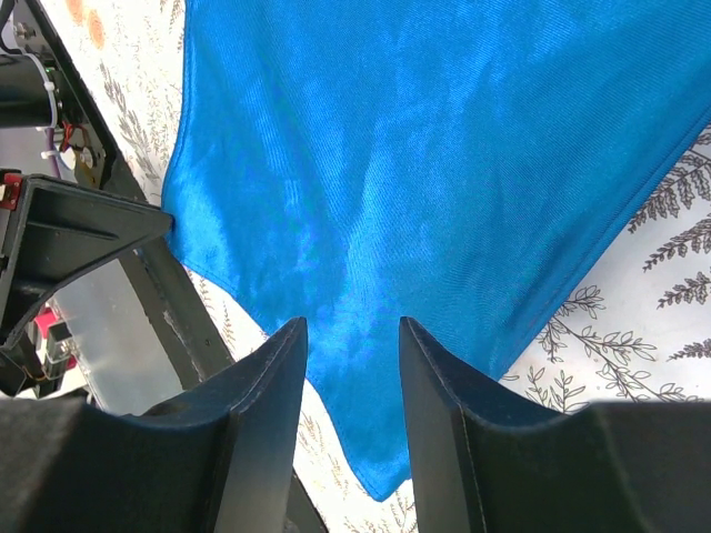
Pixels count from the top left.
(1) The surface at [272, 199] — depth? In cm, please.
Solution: 24.6 cm
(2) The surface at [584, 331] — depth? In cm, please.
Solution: 15.5 cm
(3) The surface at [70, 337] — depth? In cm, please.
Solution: 74.5 cm
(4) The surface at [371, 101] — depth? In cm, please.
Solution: 18.3 cm
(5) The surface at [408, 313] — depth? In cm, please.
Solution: 20.5 cm
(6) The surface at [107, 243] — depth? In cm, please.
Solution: 27.7 cm
